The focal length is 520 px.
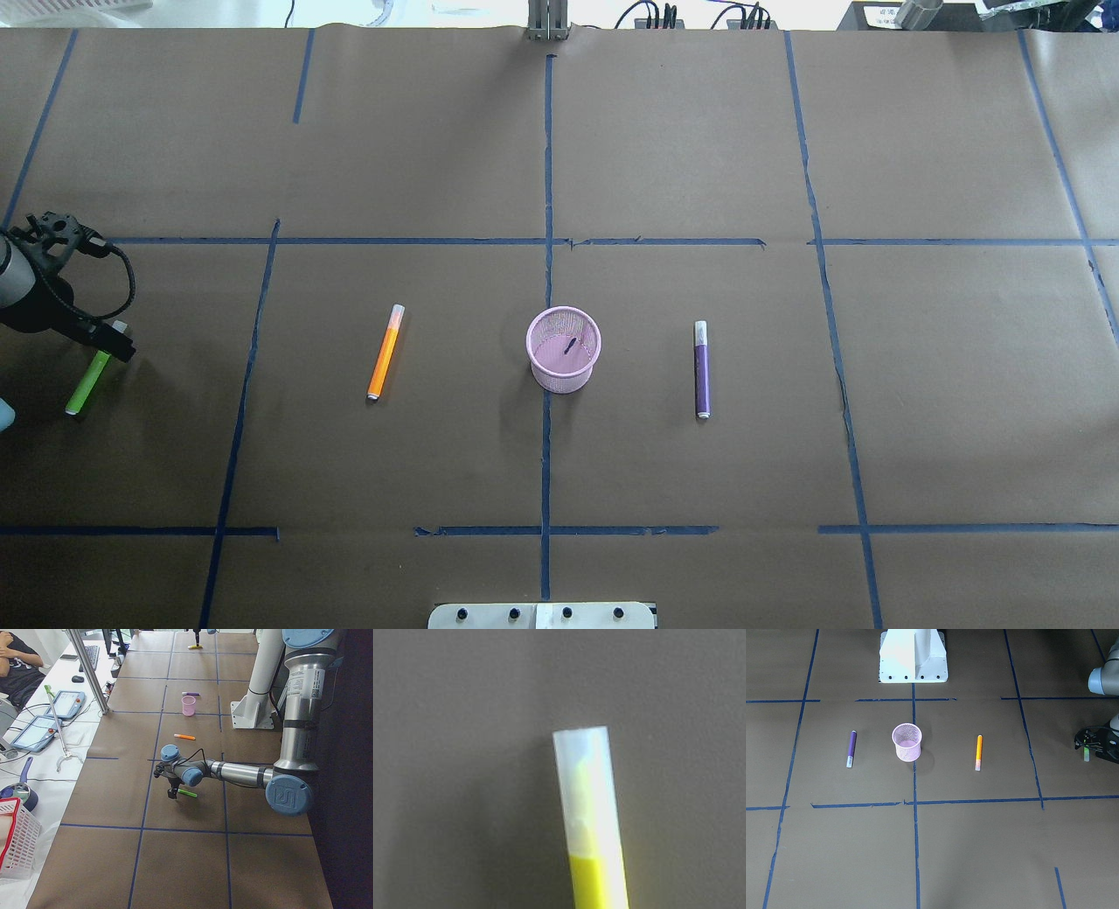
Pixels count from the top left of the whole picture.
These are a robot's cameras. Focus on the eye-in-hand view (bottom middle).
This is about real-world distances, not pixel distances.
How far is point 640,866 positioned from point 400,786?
7.7 centimetres

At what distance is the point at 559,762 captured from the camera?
5.93 inches

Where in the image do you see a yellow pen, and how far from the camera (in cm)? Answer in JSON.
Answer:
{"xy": [598, 896], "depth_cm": 14.8}

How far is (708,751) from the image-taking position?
156 mm

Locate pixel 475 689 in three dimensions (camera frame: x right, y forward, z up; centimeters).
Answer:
(-2.5, 15.6, 2.4)

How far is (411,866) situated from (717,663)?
11.1 cm

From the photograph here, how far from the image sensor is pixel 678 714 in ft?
0.509

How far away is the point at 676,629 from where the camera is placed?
152 mm

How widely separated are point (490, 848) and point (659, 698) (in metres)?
0.069

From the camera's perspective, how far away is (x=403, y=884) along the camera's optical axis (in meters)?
0.163

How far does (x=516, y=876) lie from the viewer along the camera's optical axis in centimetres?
16.2

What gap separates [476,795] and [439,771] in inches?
0.53

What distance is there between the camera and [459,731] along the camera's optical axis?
6.21 inches

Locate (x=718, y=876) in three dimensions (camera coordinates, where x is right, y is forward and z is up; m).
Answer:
(0.049, 0.160, -0.033)

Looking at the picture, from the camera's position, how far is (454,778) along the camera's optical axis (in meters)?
0.159
